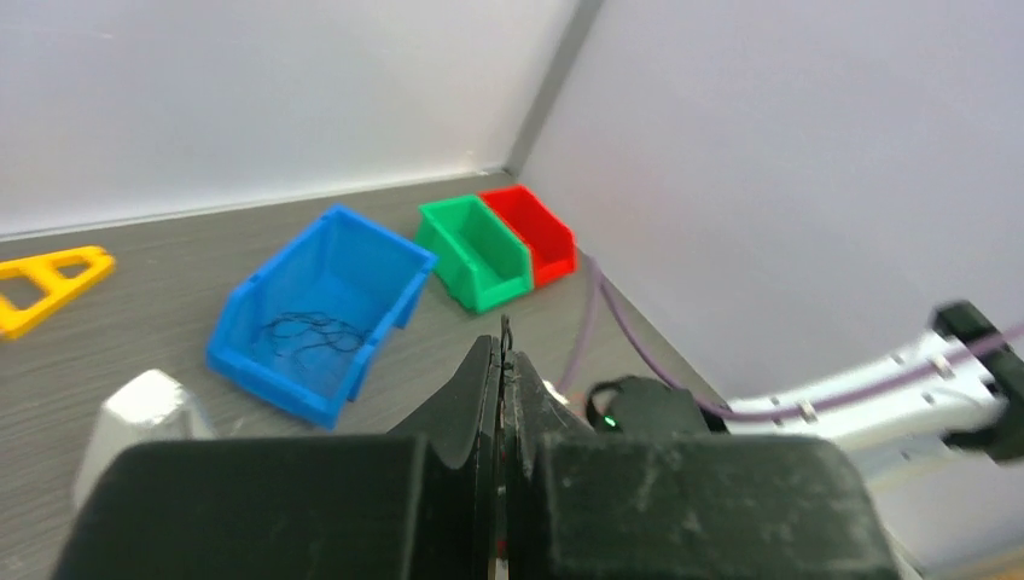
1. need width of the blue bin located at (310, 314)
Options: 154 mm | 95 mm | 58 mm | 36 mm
154 mm
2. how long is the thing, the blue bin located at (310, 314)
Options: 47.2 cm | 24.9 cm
24.9 cm
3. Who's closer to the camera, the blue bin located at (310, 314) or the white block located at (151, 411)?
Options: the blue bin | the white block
the white block
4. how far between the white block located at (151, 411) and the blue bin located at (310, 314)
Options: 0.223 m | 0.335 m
0.335 m
